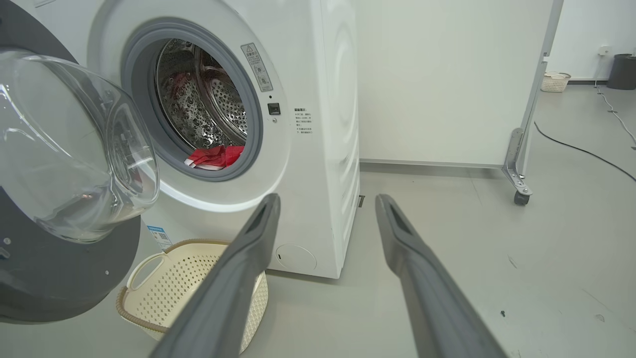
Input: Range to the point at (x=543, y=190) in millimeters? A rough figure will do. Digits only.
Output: 817
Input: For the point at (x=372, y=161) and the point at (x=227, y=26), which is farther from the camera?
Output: point at (x=372, y=161)
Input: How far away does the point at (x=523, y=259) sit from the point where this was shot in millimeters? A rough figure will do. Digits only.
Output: 587
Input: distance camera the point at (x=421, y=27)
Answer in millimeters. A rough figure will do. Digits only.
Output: 732
